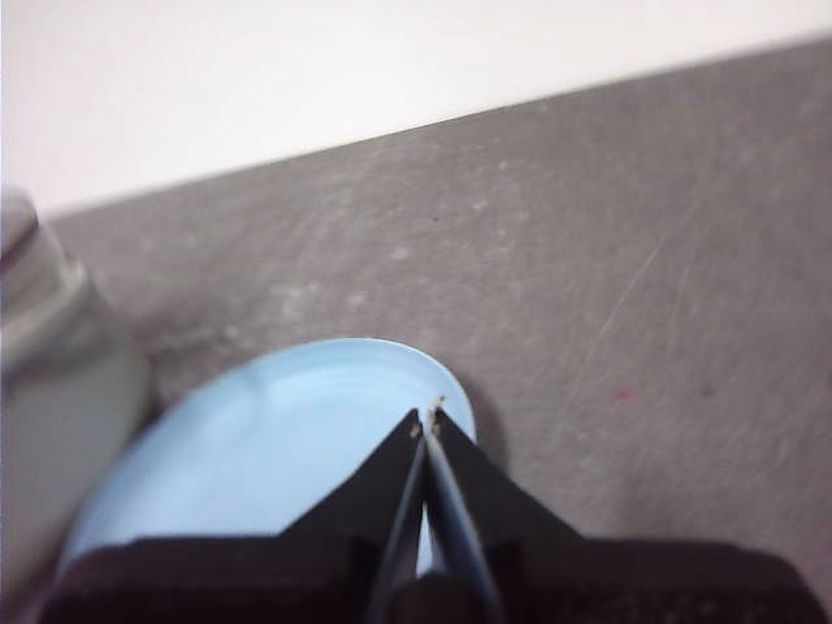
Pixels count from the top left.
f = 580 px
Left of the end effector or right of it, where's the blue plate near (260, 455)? left
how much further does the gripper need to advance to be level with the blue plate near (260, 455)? approx. 15.9 centimeters
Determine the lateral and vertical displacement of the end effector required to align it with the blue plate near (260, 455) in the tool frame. 9.1 centimeters to the left and 12.0 centimeters down
